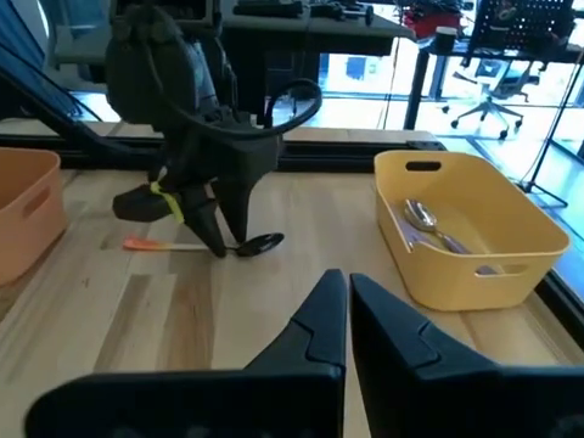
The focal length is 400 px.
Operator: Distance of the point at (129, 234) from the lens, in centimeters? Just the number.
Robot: 44.9
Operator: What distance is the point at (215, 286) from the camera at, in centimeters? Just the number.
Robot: 38.5
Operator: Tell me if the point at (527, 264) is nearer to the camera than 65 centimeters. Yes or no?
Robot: Yes.
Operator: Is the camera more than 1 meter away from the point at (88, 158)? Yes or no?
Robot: No.
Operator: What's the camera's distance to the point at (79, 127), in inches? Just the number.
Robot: 21.3
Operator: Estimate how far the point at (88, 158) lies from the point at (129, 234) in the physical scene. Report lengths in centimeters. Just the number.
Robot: 18.7
